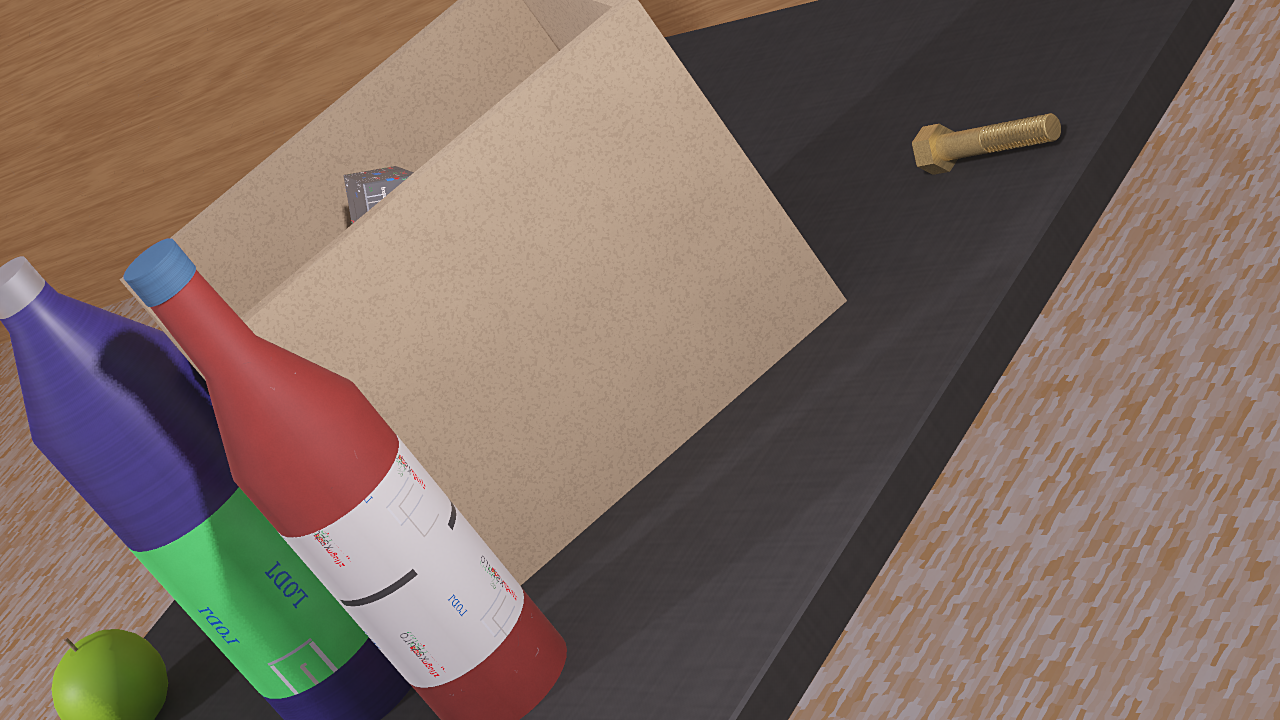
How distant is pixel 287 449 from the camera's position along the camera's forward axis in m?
1.250

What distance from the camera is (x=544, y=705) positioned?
132.6 cm

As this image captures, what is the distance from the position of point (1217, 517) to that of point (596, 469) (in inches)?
54.70

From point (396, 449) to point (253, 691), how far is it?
11.78 inches

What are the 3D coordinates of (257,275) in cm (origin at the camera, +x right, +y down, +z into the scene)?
(-22.6, -5.0, 153.3)

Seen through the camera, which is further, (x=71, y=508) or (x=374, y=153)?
(x=71, y=508)

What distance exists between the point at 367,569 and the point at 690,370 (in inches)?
9.84

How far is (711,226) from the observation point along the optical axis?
142.7 cm

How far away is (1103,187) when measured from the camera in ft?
4.734

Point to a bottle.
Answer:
[184,500]

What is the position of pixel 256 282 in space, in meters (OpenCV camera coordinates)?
(-0.226, -0.046, 1.534)

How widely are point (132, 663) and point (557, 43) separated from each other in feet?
1.467

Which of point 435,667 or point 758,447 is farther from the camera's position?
point 758,447

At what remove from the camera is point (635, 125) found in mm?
1395

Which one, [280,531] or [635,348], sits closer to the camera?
[280,531]

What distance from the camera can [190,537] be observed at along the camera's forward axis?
1.347 m

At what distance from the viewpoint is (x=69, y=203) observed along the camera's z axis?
5.108 meters

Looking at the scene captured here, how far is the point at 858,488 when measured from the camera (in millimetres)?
1312
